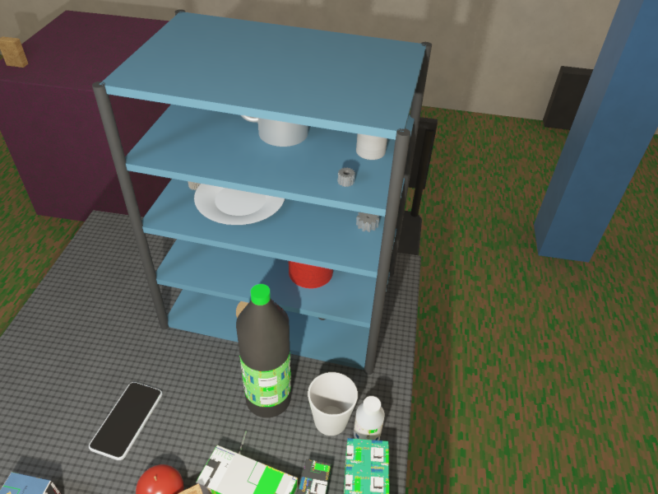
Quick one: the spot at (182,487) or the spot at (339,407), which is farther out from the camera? spot at (339,407)
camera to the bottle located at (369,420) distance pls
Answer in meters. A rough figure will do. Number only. 0.97
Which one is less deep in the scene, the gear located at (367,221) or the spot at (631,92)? gear located at (367,221)
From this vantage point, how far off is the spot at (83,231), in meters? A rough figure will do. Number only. 1.41
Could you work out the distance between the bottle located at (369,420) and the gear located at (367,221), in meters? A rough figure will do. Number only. 0.35
